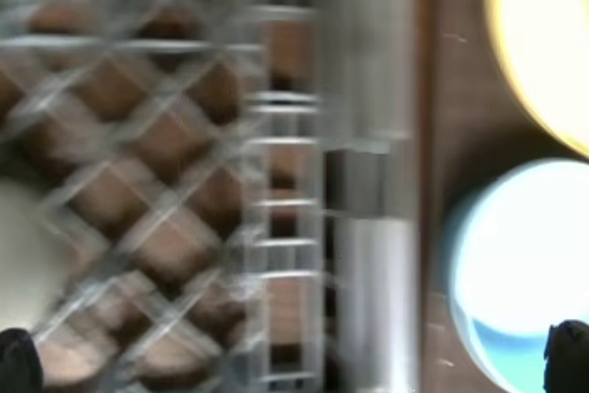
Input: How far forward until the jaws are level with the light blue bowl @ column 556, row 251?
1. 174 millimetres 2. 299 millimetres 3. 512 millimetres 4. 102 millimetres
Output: 1.
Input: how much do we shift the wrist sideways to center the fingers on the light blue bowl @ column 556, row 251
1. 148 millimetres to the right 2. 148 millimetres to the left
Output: 1.
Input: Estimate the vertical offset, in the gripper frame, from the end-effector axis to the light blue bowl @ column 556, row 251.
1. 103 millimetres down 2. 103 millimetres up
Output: 1.
